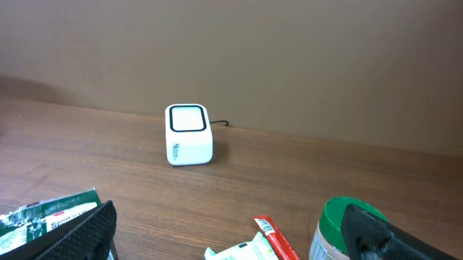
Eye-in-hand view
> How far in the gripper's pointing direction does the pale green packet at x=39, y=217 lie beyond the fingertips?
15.4 cm
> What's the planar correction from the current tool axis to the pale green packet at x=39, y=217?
Left: 24.8 cm and down: 15.9 cm
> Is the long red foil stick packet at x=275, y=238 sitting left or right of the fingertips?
Right
